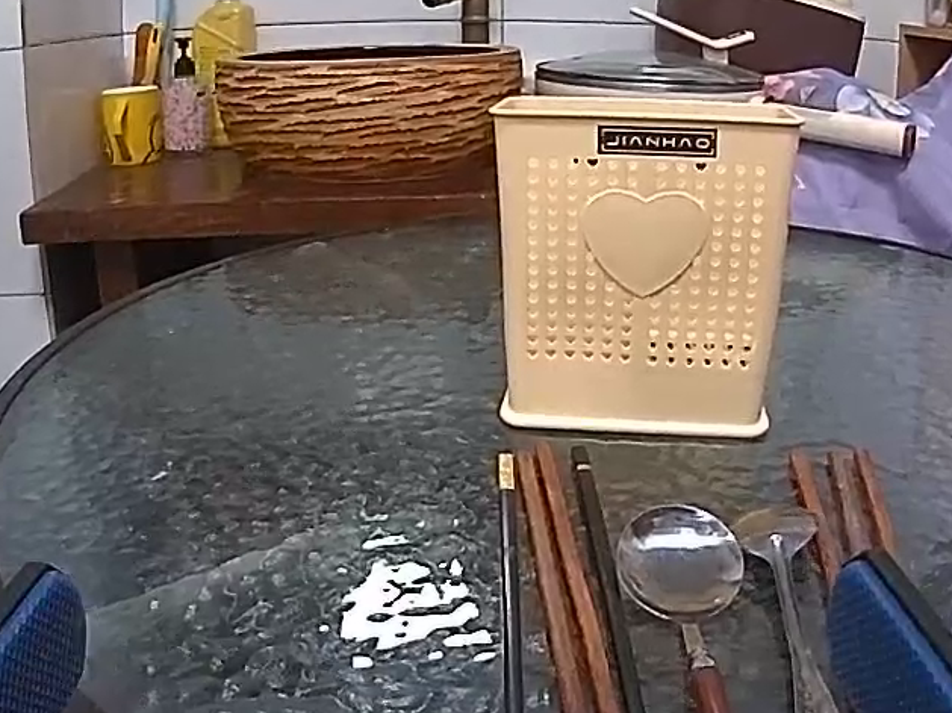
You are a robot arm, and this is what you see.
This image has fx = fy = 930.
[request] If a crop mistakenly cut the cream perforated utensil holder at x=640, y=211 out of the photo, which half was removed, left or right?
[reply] right
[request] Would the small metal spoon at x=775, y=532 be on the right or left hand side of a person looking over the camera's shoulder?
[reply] right
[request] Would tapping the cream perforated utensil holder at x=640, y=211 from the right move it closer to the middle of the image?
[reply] yes
